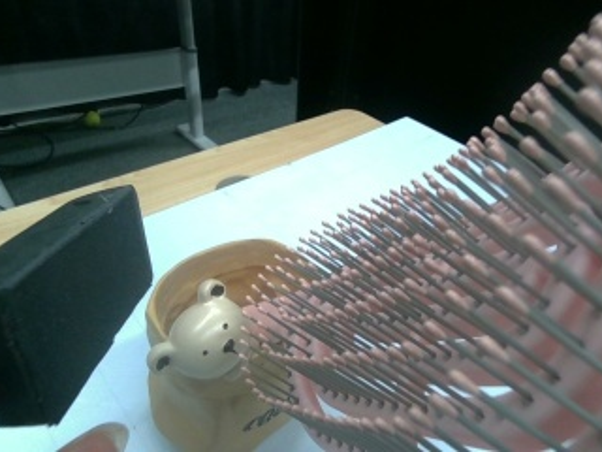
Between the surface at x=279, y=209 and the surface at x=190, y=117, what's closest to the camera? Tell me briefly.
The surface at x=279, y=209.
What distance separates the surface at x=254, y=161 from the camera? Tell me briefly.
I'd say 44.8 centimetres.
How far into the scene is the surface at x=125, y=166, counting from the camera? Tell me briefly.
Approximately 164.1 centimetres.
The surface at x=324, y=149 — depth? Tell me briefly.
Its depth is about 44.3 centimetres.
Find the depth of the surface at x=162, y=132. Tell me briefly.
It's about 186.3 centimetres away.
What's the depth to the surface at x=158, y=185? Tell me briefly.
Estimated at 39.8 centimetres.
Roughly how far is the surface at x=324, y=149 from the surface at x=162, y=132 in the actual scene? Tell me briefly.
The distance is about 159.1 centimetres.
